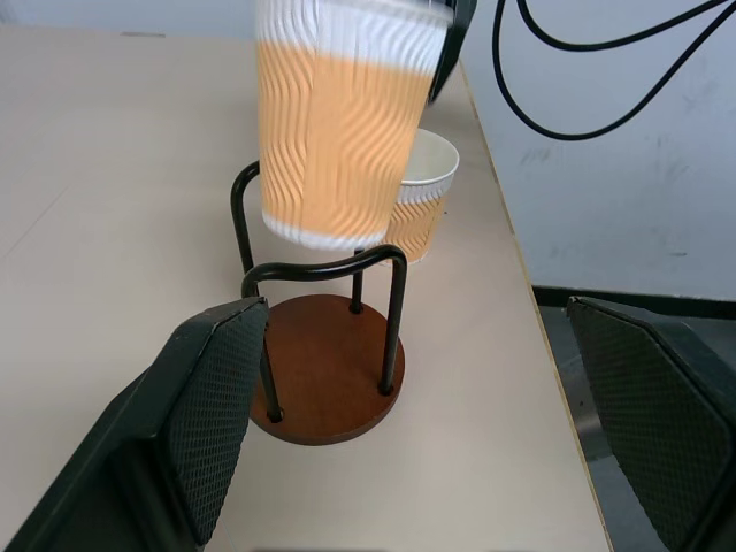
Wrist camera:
**Of the spot at (514,493) and the spot at (612,377), which lies nearer to the camera? Answer in a sentence.**
Comparing how far the spot at (514,493) and the spot at (612,377) are from the camera, the nearer is the spot at (612,377).

**depth check: the spot at (38,238) vs the spot at (336,184), which is farther
Answer in a sentence.**
Given the spot at (38,238) and the spot at (336,184), the farther one from the lens is the spot at (38,238).

**Looking at this photo, is the spot at (673,330) farther from the camera than the spot at (266,29)? Return a boolean.**
false

